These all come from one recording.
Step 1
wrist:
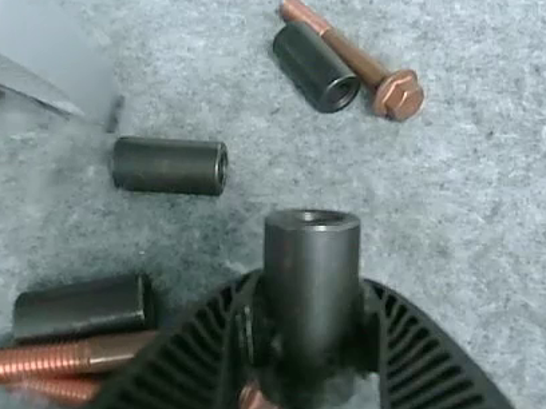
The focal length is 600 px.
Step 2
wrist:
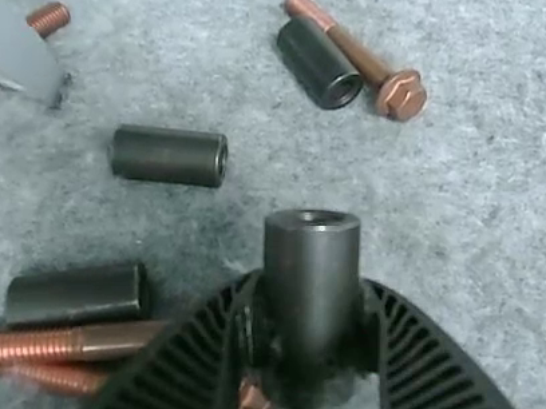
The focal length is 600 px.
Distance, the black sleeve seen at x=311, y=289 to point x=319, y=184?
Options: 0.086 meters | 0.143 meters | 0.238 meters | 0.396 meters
0.086 meters
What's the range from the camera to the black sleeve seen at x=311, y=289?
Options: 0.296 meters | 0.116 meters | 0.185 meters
0.116 meters
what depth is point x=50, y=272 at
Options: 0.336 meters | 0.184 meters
0.184 meters
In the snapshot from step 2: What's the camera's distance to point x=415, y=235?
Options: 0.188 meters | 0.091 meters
0.188 meters
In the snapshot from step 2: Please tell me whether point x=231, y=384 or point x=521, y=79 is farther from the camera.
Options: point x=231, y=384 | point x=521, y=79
point x=521, y=79
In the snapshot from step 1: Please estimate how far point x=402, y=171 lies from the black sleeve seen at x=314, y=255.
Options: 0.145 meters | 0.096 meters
0.096 meters
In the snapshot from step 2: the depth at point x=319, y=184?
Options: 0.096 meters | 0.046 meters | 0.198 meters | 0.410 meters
0.198 meters
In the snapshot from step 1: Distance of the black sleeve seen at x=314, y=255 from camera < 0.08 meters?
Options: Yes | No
No
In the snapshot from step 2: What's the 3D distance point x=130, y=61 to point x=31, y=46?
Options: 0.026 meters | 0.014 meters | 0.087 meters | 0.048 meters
0.048 meters
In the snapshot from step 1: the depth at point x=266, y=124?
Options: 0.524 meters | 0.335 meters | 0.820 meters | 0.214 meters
0.214 meters
